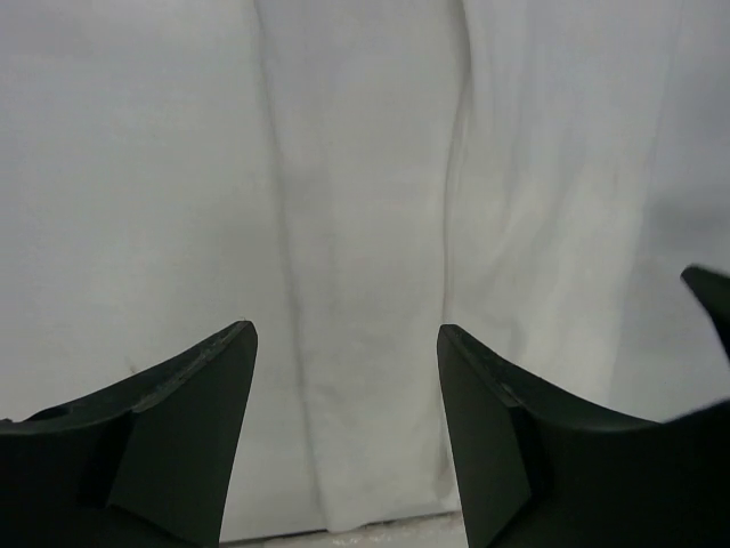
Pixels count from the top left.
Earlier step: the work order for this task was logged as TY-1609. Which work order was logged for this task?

Work order TY-1609

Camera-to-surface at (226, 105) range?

Approximately 7.7 inches.

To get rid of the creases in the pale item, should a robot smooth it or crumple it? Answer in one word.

Smooth

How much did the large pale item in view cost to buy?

The photo can't tell me what it cost.

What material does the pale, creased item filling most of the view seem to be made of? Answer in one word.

Fabric

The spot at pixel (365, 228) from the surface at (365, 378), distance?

Approximately 3.8 inches.

